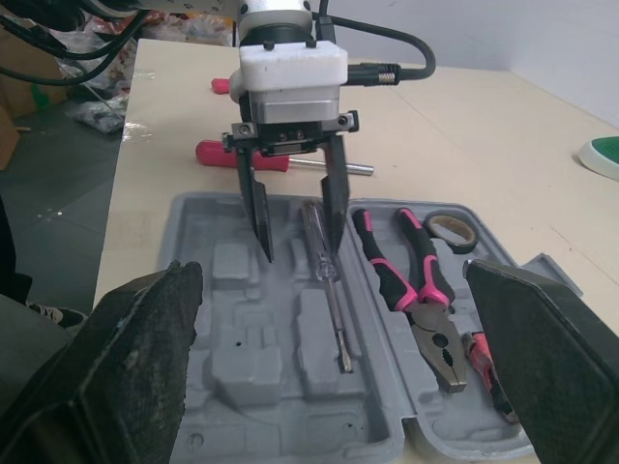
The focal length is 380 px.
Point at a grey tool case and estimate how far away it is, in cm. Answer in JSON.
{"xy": [269, 398], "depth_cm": 17.8}
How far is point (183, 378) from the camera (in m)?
0.080
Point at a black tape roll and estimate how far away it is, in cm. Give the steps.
Location: (439, 222)
Opposite edges: (429, 215), (474, 247)
Size in the image = sqrt((474 - 429)^2 + (247 - 215)^2) = 55 px
Real size ≈ 4.4 cm
Depth = focal length * real size / size in the image = 380 * 4.4 / 55 = 30.4 cm
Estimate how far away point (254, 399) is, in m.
0.176
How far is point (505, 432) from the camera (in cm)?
18.3
